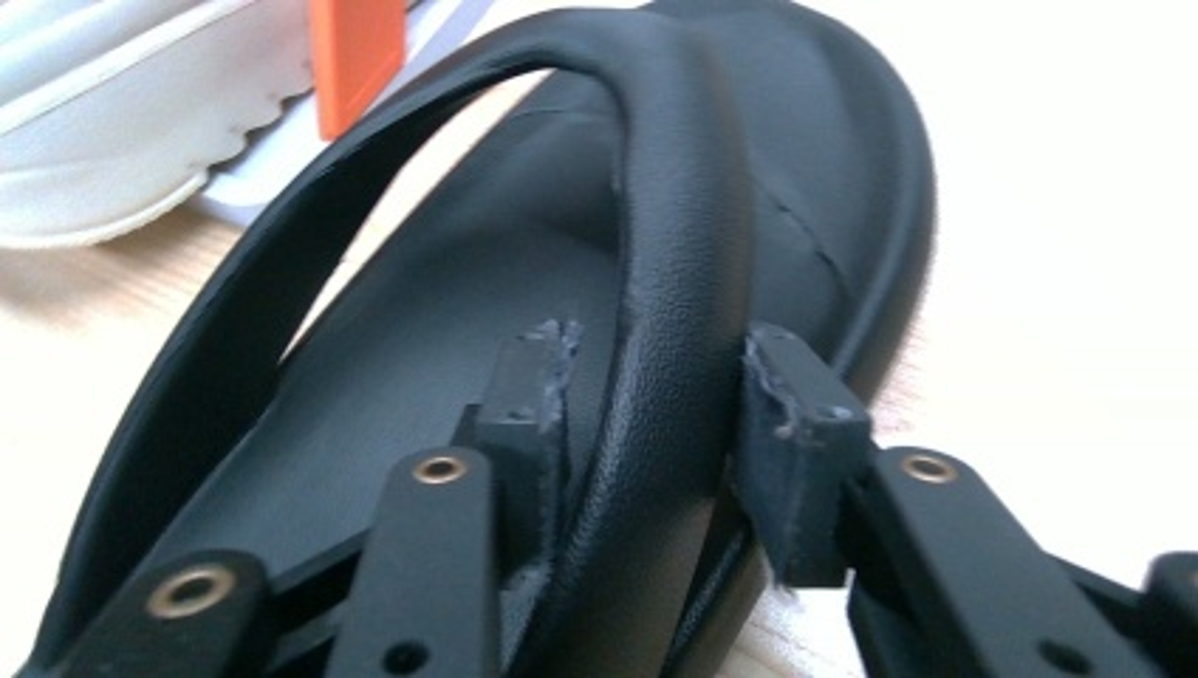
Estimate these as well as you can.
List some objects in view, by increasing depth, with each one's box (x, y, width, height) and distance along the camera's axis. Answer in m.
white shoe: [0, 0, 311, 249]; 0.153 m
orange plastic object: [311, 0, 96, 141]; 0.176 m

